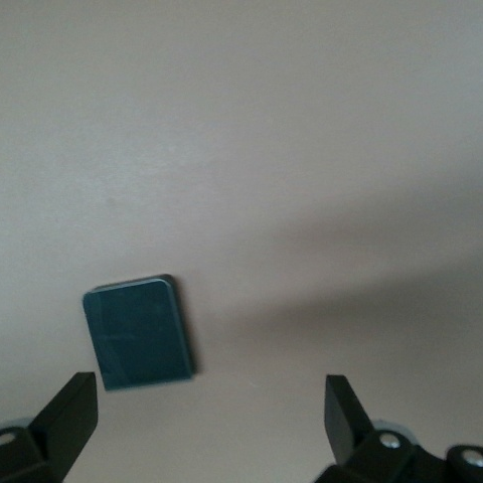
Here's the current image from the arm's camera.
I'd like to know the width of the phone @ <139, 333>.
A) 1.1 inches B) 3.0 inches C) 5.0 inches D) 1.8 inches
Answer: B) 3.0 inches
